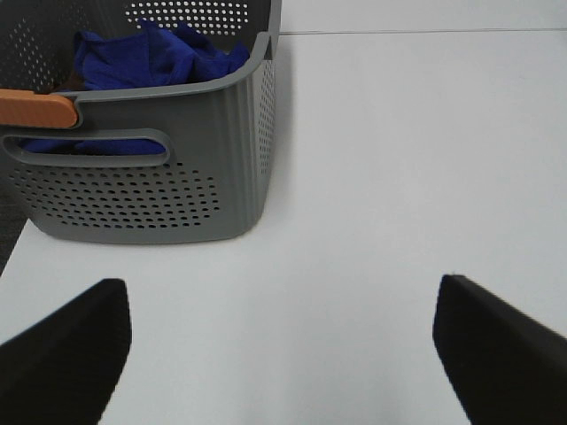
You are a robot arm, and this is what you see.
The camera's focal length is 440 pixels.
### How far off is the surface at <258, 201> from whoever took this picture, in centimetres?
42.0 centimetres

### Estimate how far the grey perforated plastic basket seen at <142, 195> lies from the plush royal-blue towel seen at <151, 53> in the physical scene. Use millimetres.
163 millimetres

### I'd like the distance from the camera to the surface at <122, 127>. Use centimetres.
30.2 centimetres

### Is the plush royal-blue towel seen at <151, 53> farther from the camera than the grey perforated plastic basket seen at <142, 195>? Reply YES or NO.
YES

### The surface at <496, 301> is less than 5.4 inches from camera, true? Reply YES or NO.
YES

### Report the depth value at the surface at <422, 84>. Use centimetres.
59.2 centimetres

